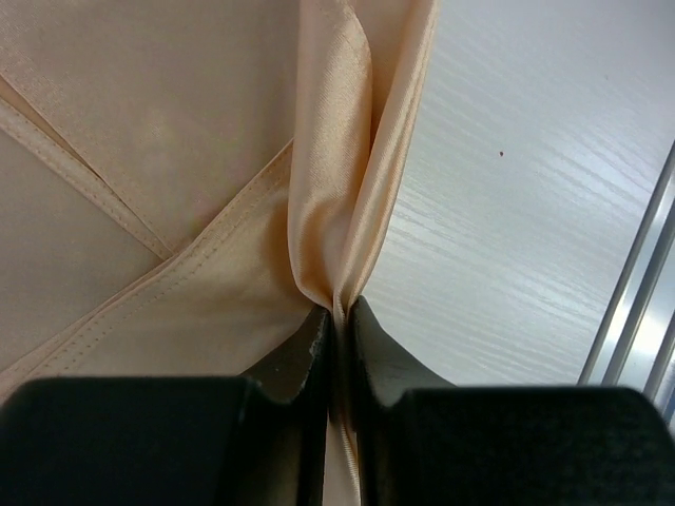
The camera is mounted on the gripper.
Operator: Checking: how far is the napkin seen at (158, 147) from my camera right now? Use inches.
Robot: 5.5 in
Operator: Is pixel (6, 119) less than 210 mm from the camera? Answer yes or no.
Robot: yes
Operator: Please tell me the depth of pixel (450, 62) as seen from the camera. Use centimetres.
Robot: 17.3 cm
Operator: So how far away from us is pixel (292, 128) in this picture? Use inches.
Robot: 6.0 in
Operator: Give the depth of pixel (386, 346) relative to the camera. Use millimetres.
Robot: 101 mm
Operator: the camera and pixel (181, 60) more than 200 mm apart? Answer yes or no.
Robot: no
